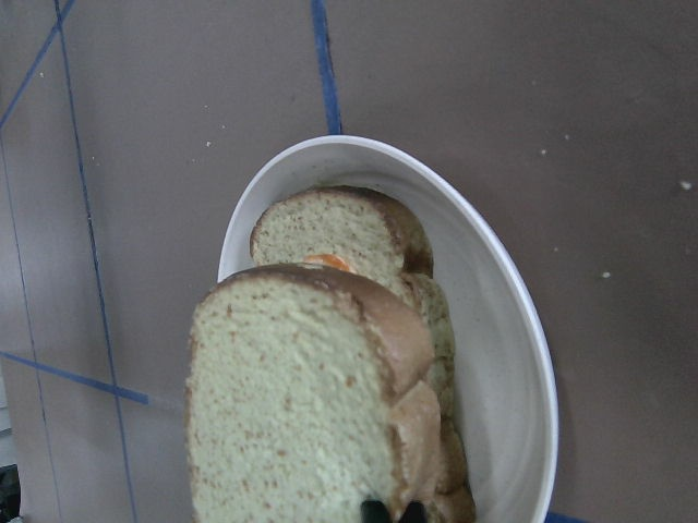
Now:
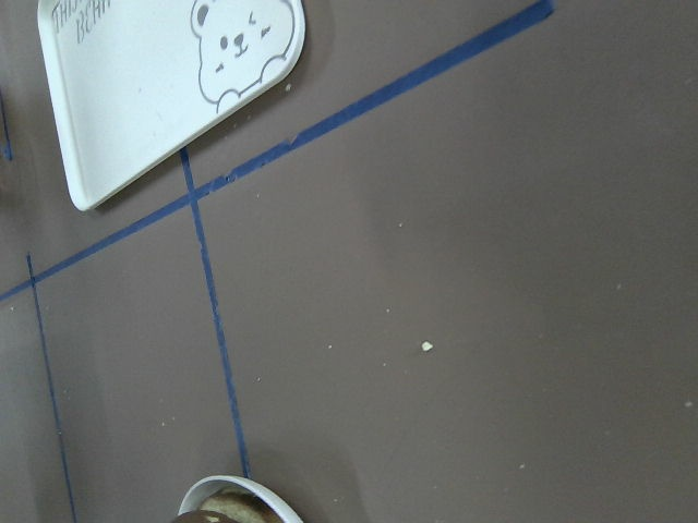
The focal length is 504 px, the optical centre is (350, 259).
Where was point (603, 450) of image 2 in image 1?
out of view
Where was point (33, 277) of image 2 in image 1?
[59, 15]
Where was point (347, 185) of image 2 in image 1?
out of view
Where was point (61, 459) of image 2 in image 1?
[91, 253]
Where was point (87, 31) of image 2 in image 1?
out of view
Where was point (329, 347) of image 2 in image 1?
out of view
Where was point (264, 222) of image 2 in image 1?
out of view
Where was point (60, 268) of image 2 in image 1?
out of view
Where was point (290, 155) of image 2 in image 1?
out of view
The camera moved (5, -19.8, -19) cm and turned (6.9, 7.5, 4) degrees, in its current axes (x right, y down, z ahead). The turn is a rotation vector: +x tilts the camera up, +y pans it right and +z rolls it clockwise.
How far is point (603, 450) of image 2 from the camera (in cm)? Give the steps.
Same point in image 1: out of view, so can't triangulate
Depth ≈ 25.7 cm
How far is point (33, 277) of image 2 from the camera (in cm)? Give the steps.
Same point in image 1: (59, 15)
Lens distortion: small
With the camera's turn undone = (59, 15) rotated by (-6.9, -7.5, -4) degrees = (-35, 92)
Parallax in y = 92 - 277 = -185 px
Pixels from centre = 92 - 259 = -167 px
Depth = (focal length × move down - pixels from centre × move ahead) / parallax = (504 × (-19.8) - (-167) × (-19)) / (-185) = (-9979.2 - 3173) / (-185) = -13152.2 / (-185) = 71.1 cm
